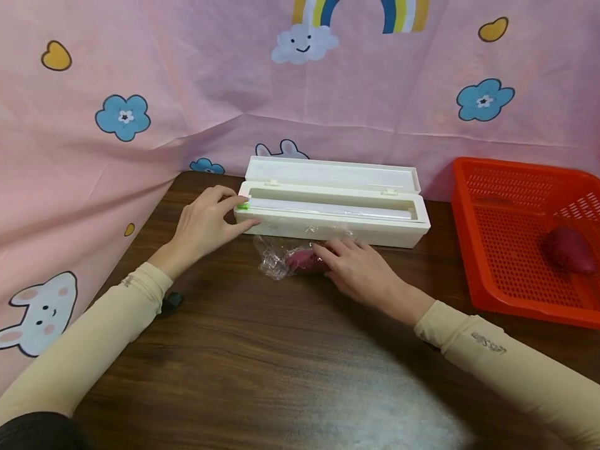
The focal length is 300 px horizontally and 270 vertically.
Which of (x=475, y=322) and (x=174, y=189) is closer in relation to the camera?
(x=475, y=322)

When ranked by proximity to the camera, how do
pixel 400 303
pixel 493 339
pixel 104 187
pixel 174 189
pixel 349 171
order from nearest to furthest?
pixel 493 339
pixel 400 303
pixel 104 187
pixel 349 171
pixel 174 189

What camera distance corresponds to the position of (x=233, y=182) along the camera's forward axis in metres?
0.704

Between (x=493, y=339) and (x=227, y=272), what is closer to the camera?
(x=493, y=339)

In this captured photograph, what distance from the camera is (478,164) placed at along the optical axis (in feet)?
2.015

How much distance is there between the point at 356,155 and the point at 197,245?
0.388 m

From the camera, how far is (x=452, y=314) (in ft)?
1.219

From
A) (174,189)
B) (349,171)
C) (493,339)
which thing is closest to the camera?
(493,339)

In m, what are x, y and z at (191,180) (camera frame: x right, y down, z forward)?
(-0.256, -0.117, 0.694)

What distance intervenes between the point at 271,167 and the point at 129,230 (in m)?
0.304

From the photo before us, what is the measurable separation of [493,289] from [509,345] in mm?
97

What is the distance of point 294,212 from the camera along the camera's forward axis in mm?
522

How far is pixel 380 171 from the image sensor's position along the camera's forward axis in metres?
0.609

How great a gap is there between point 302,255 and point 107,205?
0.334 meters

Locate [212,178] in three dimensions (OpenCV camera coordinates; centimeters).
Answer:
(-21.1, -12.4, 70.8)

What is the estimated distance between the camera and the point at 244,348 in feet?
1.447

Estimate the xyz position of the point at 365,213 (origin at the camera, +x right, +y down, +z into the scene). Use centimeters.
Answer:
(11.8, -2.3, 54.8)

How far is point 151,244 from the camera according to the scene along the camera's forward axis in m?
0.565

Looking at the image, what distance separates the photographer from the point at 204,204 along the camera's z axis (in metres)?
0.432

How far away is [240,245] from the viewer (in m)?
0.600

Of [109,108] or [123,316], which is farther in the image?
[109,108]

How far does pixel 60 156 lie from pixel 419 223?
1.793 feet

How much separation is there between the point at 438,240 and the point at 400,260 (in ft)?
0.304
